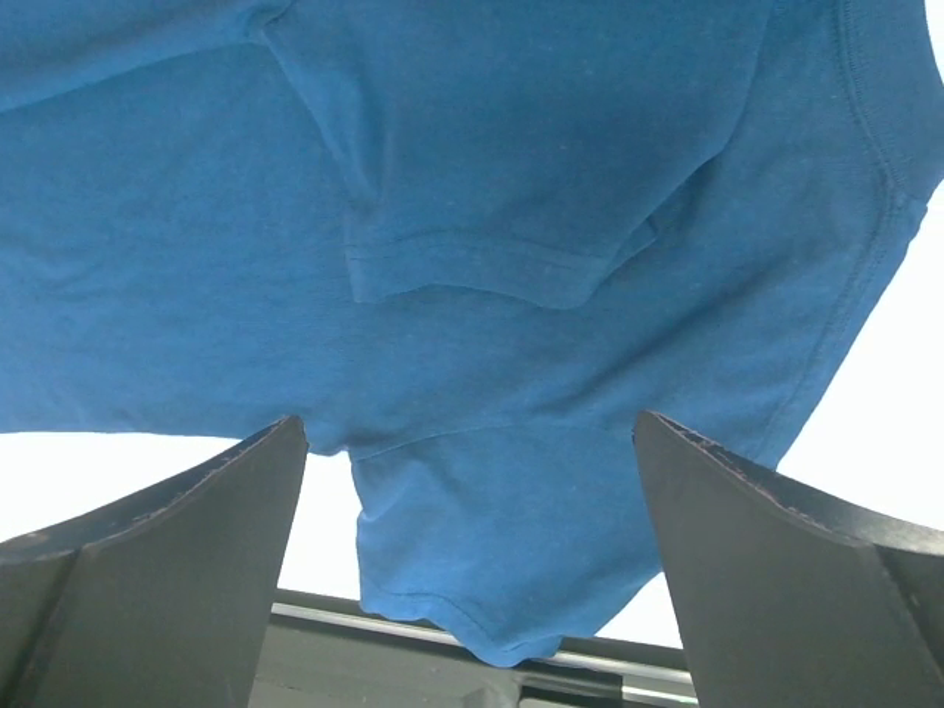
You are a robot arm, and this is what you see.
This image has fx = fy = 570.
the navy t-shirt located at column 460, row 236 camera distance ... 25.3 centimeters
